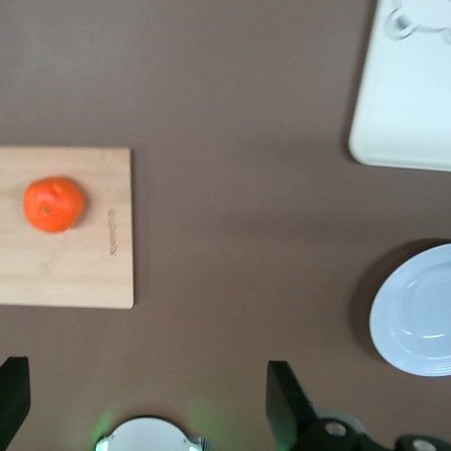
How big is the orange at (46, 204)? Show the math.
True size ≈ 7.5 cm
Edge pixels: (23, 204), (83, 204)
Size in pixels = 83 - 23 = 60 px
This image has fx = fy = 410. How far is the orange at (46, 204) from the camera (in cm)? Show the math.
Distance = focal length × true size / size in pixels = 410 × 7.5 / 60 = 51.2 cm
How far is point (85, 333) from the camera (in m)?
0.645
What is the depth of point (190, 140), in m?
0.542
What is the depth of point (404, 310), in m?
0.600
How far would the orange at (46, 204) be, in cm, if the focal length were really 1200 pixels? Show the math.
Distance = focal length × true size / size in pixels = 1200 × 7.5 / 60 = 150.0 cm
